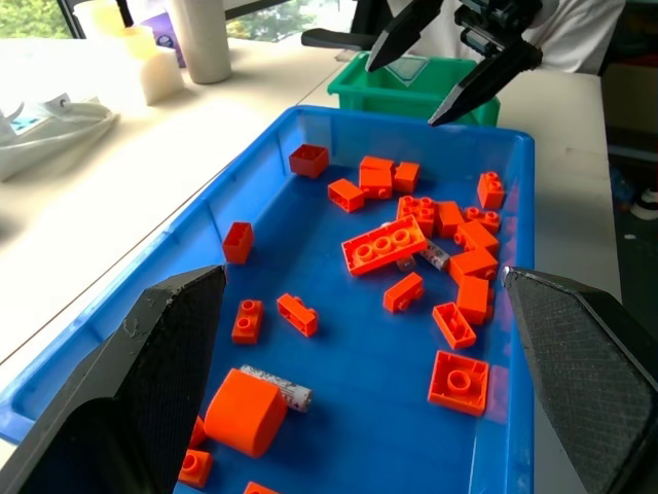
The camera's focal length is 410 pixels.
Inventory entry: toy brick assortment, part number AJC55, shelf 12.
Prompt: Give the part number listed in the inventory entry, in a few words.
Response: Part number AJC55

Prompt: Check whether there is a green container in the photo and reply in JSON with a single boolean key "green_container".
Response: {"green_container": true}

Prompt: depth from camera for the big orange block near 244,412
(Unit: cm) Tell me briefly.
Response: 20.0 cm or so.

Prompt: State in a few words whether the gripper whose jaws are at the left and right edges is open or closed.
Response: It is open.

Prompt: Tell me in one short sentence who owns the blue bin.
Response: I can't tell from the photo who owns the blue bin.

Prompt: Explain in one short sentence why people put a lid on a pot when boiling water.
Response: A lid traps heat and steam, so the water boils faster.

